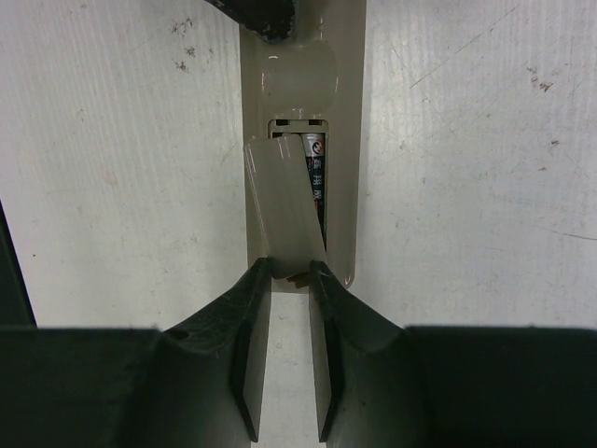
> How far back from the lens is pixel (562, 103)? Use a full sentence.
The distance between the camera and pixel (562, 103) comes out to 0.147 metres.
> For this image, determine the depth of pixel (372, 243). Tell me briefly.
Measured from the camera, pixel (372, 243) is 0.173 metres away.
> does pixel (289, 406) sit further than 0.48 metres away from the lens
no
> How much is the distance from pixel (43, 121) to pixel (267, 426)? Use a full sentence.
Pixel (267, 426) lies at a distance from pixel (43, 121) of about 0.202 metres.
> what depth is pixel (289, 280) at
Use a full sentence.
The estimated depth of pixel (289, 280) from the camera is 0.152 metres.
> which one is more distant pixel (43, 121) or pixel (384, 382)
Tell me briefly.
For pixel (43, 121) versus pixel (384, 382), the deeper object is pixel (43, 121).
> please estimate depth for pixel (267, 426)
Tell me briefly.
The distance from the camera to pixel (267, 426) is 0.211 metres.
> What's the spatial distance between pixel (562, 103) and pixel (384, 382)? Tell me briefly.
Straight-line distance, pixel (562, 103) to pixel (384, 382): 0.163 metres.
